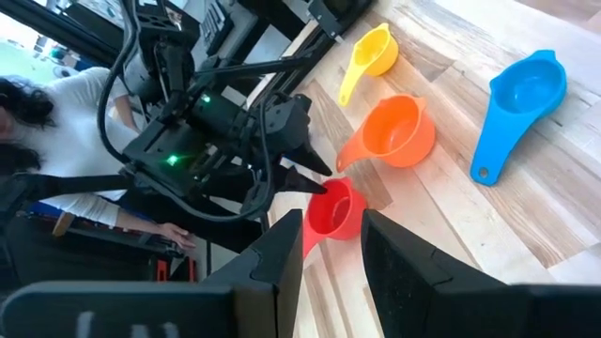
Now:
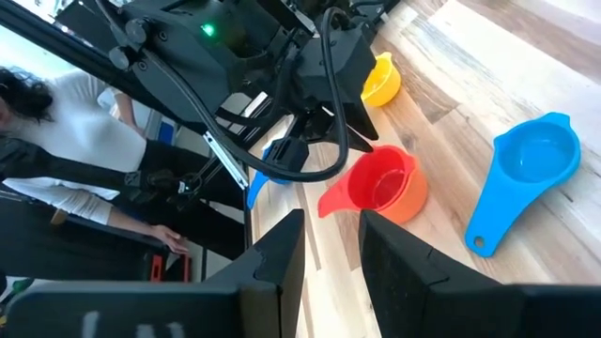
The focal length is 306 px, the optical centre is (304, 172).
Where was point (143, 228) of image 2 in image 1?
[150, 227]
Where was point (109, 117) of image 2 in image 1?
[109, 120]
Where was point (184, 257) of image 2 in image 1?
[188, 260]
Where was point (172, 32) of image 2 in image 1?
moved
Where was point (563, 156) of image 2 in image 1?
[551, 86]
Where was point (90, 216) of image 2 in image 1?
[98, 218]
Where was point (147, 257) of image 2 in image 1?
[152, 263]
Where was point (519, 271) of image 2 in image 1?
[520, 191]
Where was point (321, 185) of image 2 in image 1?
[330, 149]
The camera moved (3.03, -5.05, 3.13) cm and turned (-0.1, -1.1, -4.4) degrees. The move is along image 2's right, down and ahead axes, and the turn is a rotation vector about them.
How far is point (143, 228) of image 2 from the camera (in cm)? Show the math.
In image 1: (150, 227)
Lens distortion: small
Corrected for the turn = (150, 227) rotated by (0.1, 1.1, 4.4) degrees = (154, 214)
Parallax in y = 214 - 228 = -14 px
Pixels from centre = 214 - 172 = 42 px
Depth = (focal length * move down - pixels from centre * move ahead) / parallax = (306 * (-5.05) - 42 * 3.13) / (-14) = (-1545.3 - 131.46) / (-14) = -1676.76 / (-14) = 119.8 cm
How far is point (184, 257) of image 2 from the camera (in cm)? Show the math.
In image 1: (188, 260)
Lens distortion: small
Corrected for the turn = (188, 260) rotated by (0.1, 1.1, 4.4) degrees = (188, 250)
Parallax in y = 250 - 257 = -7 px, too small to triangulate
Estimated depth ~ 252.9 cm
